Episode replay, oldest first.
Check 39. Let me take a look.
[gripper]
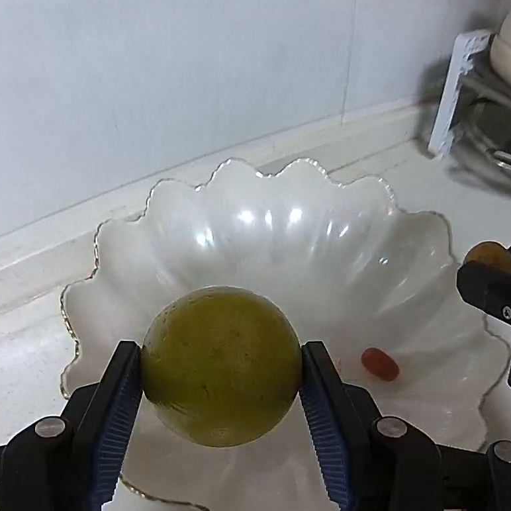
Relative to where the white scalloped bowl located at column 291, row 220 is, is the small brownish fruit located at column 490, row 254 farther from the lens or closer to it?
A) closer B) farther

A

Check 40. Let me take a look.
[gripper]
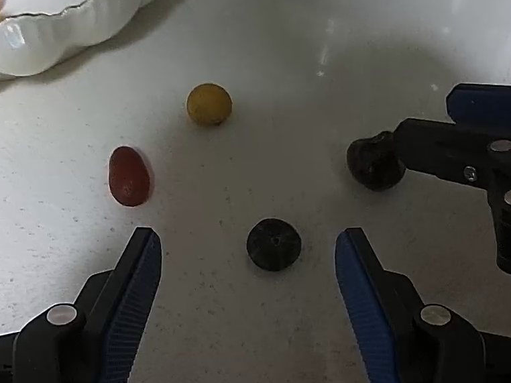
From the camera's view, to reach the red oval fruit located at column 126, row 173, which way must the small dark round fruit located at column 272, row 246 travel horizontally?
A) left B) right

A

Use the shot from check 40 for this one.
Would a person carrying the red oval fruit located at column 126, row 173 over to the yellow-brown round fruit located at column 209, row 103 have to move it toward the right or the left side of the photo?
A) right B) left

A

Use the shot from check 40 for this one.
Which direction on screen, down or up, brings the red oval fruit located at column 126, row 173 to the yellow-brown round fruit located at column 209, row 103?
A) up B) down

A

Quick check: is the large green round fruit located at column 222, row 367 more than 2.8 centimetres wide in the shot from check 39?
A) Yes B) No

A

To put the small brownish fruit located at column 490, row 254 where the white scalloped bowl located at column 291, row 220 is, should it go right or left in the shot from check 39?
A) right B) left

B

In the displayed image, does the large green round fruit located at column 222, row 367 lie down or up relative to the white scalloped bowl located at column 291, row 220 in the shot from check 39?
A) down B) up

A

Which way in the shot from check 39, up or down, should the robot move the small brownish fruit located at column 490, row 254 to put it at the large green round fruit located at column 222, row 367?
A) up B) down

B

